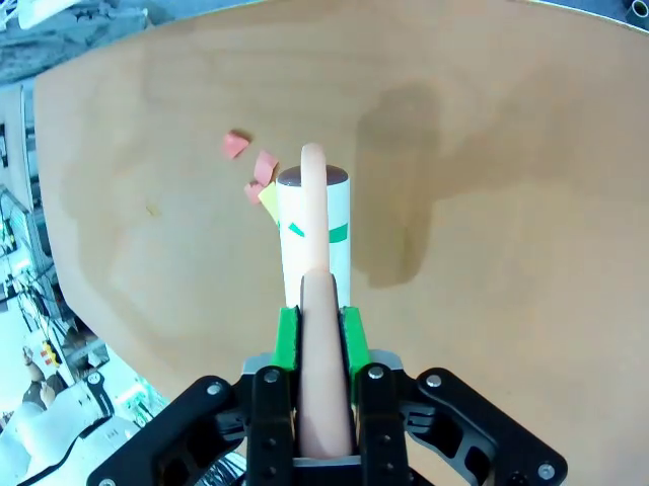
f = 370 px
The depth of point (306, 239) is 18.3 cm.
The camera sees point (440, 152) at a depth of 23.2 cm.
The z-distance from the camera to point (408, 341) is 29.3 cm.
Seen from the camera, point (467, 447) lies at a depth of 9.2 cm.
